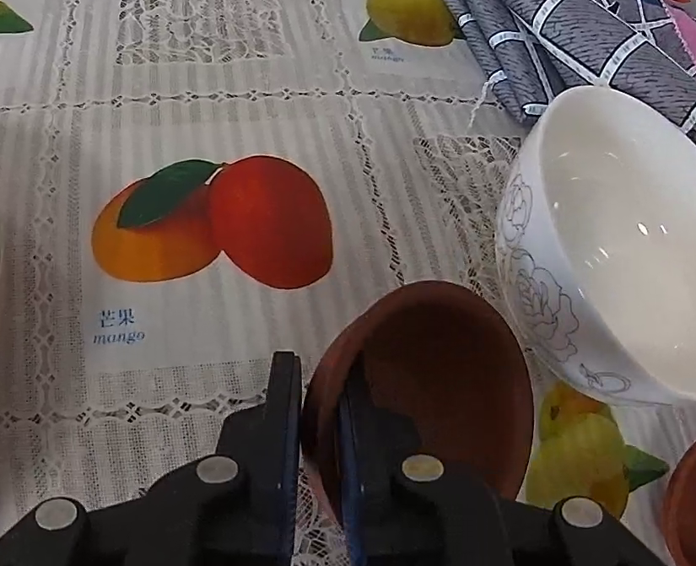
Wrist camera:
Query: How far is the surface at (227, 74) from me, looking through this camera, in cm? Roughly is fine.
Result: 20 cm.
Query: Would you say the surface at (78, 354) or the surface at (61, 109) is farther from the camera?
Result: The surface at (61, 109).
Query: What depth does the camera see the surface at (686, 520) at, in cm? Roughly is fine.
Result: 15 cm.
